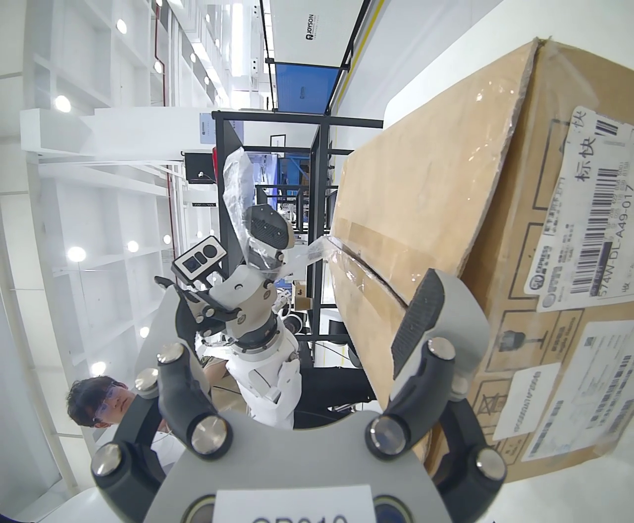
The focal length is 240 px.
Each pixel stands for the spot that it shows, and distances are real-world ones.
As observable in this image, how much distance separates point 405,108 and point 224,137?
21.02 inches

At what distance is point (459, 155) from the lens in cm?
10.5

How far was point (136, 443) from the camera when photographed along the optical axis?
0.066 m

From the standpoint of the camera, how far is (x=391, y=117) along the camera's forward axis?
576 millimetres

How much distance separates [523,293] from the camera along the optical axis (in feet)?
0.342

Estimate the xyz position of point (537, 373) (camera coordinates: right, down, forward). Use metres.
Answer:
(0.118, 0.061, 0.118)

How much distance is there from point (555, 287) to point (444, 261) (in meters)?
0.056

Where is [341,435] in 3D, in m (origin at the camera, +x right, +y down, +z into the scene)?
(0.008, 0.045, 0.060)

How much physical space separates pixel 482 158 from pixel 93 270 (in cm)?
492.3

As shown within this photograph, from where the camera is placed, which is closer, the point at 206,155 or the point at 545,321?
the point at 545,321

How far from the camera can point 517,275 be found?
0.335 feet

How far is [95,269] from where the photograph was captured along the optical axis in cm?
365.3

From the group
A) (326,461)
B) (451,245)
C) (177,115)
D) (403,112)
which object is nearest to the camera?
(326,461)

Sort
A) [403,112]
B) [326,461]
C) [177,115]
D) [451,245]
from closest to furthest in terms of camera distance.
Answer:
[326,461], [451,245], [403,112], [177,115]

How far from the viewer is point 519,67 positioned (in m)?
0.085

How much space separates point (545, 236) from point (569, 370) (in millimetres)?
83

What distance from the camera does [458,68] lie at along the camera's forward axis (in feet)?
1.103

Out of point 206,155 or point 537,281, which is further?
point 206,155

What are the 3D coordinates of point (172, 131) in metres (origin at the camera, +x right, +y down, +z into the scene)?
(-1.835, -1.667, 3.111)

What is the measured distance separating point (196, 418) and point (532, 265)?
13.9cm

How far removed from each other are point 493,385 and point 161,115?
4070 millimetres

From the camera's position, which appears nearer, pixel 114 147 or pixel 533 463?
pixel 533 463

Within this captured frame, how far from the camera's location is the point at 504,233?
0.325 feet
